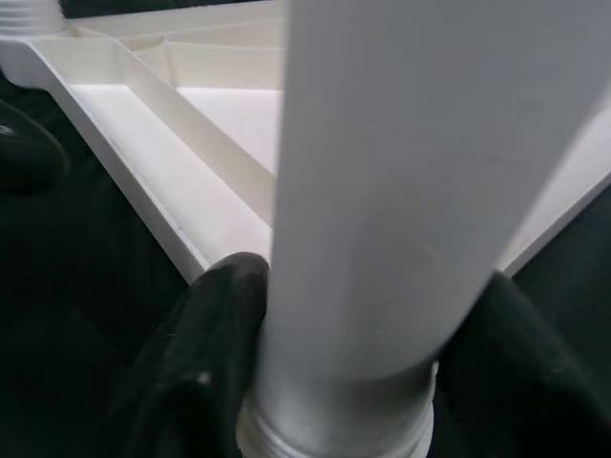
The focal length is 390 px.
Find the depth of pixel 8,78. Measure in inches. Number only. 10.2
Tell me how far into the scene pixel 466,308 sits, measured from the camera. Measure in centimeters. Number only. 6.1
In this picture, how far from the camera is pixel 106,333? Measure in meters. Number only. 0.126
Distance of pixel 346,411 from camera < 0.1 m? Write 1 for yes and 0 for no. 1
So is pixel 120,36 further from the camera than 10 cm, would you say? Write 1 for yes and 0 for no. 1
